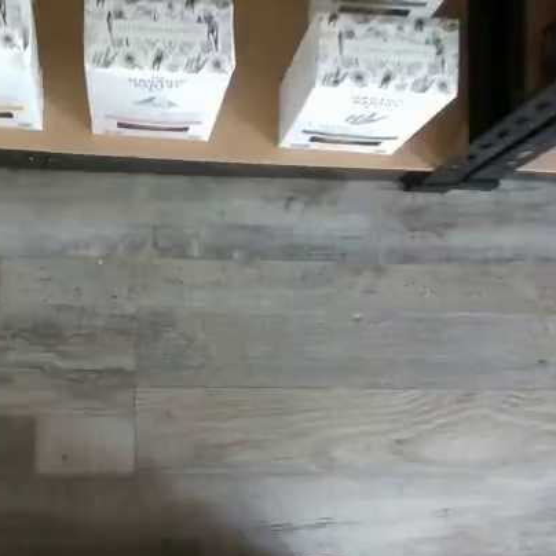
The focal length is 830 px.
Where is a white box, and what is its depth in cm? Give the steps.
Location: (160, 55)
Edge pixels: (86, 70), (233, 70)
Span in pixels = 233 - 86 = 147 px
Actual span ≈ 12.0 cm
Depth = focal length × actual span / span in pixels = 830 × 12.0 / 147 = 67.8 cm
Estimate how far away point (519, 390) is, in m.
0.95
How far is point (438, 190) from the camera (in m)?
0.95
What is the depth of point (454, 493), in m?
0.94
